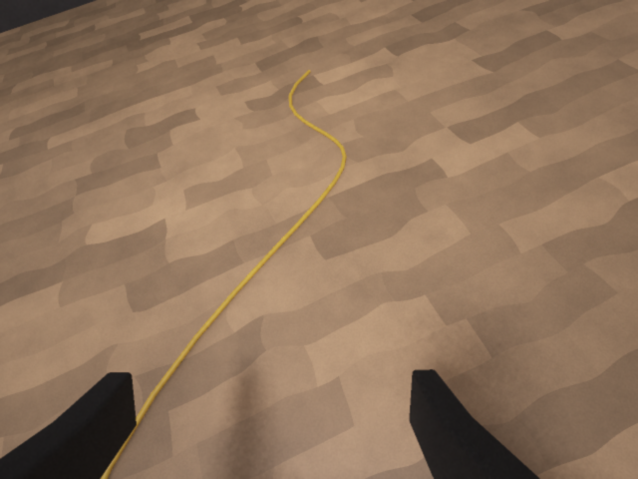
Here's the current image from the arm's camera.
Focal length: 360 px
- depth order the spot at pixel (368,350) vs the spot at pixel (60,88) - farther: The spot at pixel (60,88)
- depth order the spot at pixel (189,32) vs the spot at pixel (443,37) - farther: The spot at pixel (189,32)
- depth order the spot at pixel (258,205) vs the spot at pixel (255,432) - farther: The spot at pixel (258,205)
